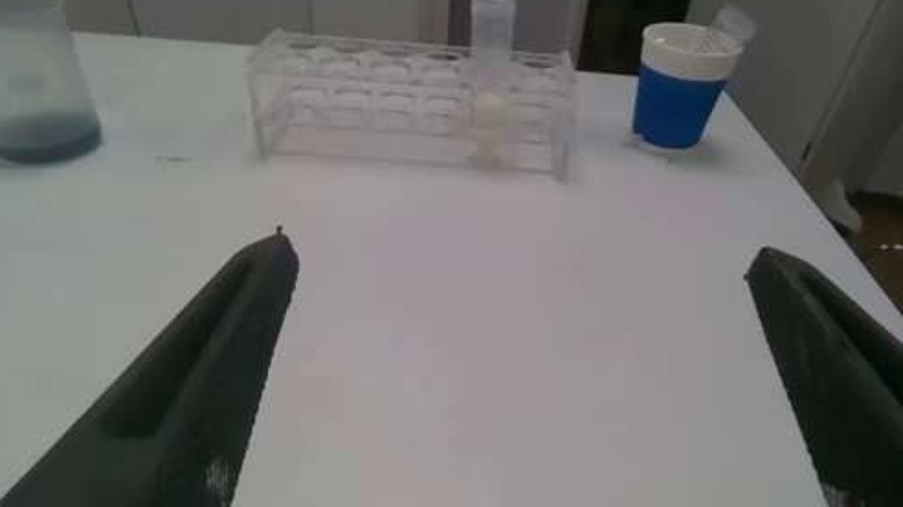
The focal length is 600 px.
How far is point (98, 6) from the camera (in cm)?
127.6
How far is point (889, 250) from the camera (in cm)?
163.0
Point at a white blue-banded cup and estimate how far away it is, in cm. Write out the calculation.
Position in the image: (683, 70)
Edge pixels: (679, 147), (693, 26)
Size in pixels = √((693 - 679)² + (147 - 26)²) = 122 px
True size ≈ 9.9 cm
Distance = focal length × true size / size in pixels = 600 × 9.9 / 122 = 48.7 cm
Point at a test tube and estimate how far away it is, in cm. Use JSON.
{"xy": [490, 6], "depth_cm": 40.5}
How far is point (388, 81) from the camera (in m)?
0.437
